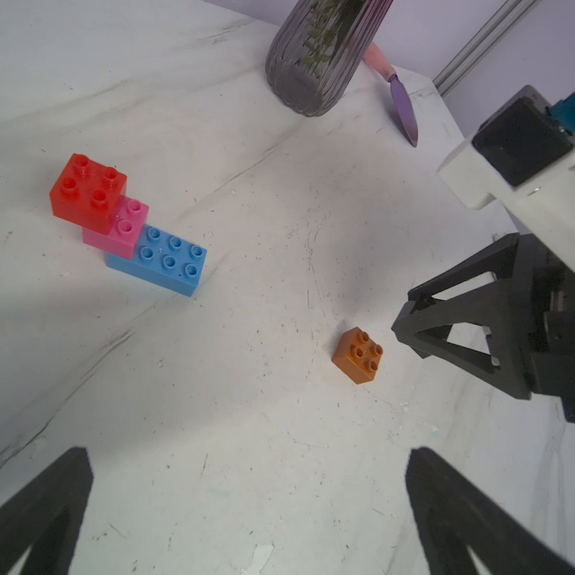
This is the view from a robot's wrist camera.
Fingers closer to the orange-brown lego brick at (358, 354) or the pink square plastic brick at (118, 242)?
the pink square plastic brick
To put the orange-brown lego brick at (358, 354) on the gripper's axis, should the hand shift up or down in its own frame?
down
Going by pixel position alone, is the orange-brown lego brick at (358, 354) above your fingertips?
yes
